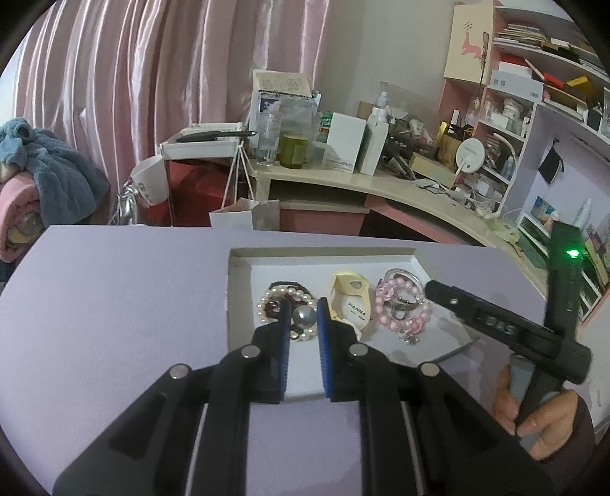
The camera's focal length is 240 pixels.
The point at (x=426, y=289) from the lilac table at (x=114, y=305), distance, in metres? About 0.35 meters
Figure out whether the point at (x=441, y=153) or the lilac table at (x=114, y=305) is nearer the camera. The lilac table at (x=114, y=305)
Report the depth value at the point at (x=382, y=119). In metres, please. About 0.82 meters
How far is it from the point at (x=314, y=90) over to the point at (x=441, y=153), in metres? About 0.69 meters
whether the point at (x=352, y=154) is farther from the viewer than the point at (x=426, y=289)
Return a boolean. True
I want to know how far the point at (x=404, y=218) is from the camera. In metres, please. About 0.72 meters
